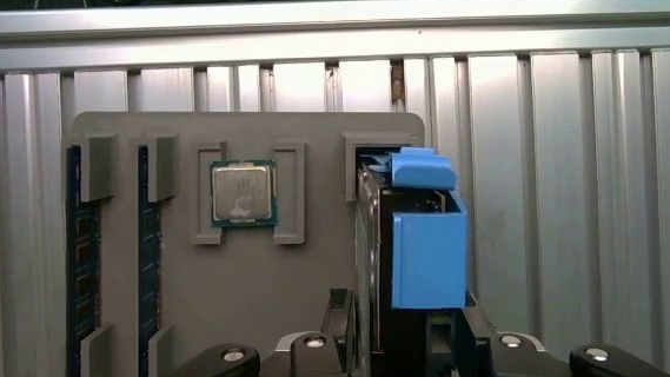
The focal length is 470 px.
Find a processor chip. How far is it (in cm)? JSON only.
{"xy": [243, 194], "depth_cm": 26.1}
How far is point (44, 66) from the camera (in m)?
0.276
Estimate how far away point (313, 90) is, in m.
0.284
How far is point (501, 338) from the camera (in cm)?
11.1
